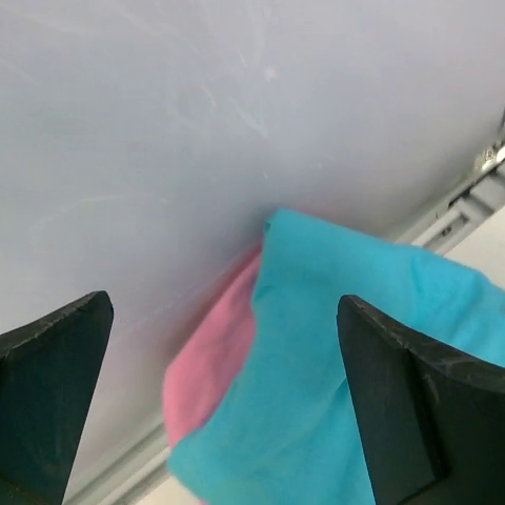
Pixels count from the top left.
Q1. Figure out whether the teal cloth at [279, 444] lies left or right of the hand. Reply in plain English.
A1. Measured against the claw, the teal cloth lies right.

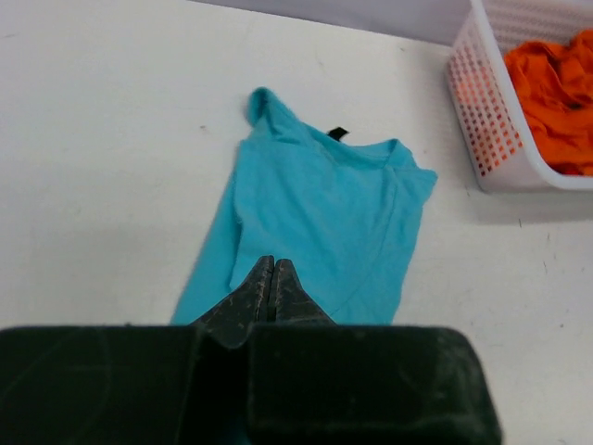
Q2. Figure out whether the cloth at [334, 208] lies left or right of the hand. Reply in plain English.
A2. Measured against the claw, the cloth at [334, 208] lies right.

